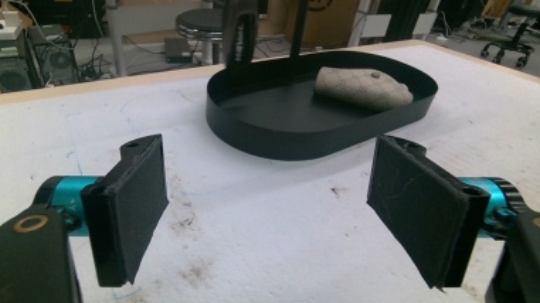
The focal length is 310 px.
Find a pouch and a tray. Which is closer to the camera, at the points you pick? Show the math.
Pouch: at (362, 88), depth ≈ 34.8 cm
Tray: at (274, 133), depth ≈ 25.6 cm
Compare the depths: 25.6 < 34.8
Closer to the camera: tray
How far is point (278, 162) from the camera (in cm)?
27.0
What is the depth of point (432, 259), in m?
0.08
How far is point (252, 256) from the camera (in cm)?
19.0
